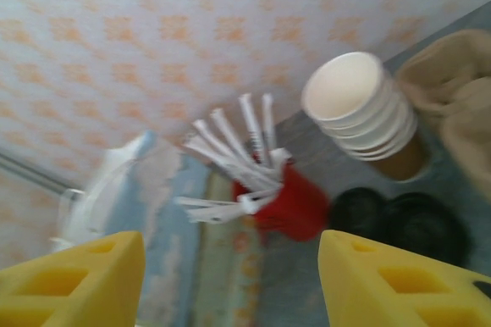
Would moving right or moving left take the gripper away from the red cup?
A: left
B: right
A
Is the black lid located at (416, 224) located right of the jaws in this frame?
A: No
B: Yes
B
